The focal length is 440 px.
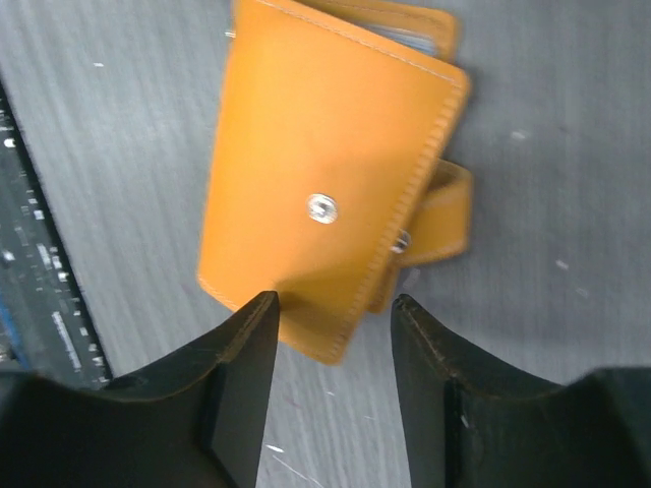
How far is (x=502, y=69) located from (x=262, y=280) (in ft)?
0.33

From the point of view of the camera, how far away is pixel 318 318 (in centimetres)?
14.6

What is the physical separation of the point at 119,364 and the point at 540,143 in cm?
23.3

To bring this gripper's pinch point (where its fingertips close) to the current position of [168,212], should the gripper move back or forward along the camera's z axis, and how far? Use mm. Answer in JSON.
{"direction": "forward", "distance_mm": 44}

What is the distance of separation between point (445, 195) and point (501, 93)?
35 mm

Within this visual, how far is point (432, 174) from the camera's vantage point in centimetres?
13.5

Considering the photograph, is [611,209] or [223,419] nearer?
[223,419]

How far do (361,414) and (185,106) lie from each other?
14.8cm

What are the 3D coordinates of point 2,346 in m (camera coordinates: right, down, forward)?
(-0.198, 0.063, 0.273)

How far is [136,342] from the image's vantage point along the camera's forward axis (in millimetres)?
233

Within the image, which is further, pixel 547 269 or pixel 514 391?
pixel 547 269

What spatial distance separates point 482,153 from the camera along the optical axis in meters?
0.14

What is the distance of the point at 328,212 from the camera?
0.13 metres

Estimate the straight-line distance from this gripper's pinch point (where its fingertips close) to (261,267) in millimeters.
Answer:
26

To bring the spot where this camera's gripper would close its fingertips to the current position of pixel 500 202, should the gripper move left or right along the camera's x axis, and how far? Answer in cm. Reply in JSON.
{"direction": "right", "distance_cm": 5.5}

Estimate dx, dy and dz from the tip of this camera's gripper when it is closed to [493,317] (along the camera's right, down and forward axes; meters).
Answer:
(0.058, 0.007, 0.006)

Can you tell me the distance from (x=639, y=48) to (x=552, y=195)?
4.4 cm

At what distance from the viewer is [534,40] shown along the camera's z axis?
122mm

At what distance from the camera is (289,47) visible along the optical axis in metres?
0.12

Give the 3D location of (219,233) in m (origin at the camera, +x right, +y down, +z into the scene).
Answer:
(-0.037, -0.004, 0.156)

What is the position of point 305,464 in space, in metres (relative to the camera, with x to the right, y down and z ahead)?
(-0.010, 0.111, 0.219)

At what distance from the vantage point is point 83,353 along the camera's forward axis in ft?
0.83

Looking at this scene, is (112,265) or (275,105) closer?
(275,105)

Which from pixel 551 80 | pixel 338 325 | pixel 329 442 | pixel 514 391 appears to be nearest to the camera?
pixel 514 391

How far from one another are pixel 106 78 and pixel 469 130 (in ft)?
0.47

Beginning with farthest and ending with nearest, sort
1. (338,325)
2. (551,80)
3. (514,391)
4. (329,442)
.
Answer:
(329,442), (338,325), (551,80), (514,391)

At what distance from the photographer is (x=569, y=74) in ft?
0.40
